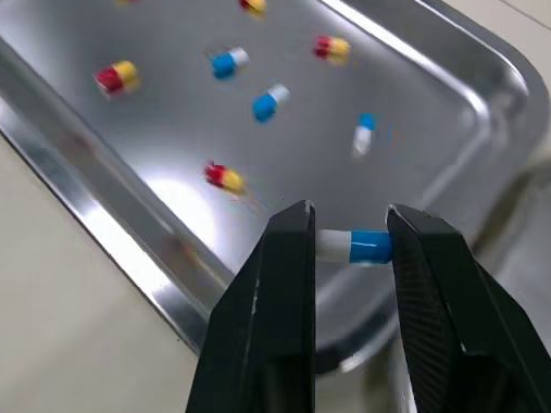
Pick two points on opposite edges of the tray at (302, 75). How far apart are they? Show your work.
Physical size ≈ 22.4 cm
Opposite edges: (48, 181), (456, 12)
Size in the image = sqrt((456 - 48)^2 + (181 - 12)^2) = 442 px
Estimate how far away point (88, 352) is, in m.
0.157
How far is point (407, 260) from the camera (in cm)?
8.4
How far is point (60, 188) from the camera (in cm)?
16.2
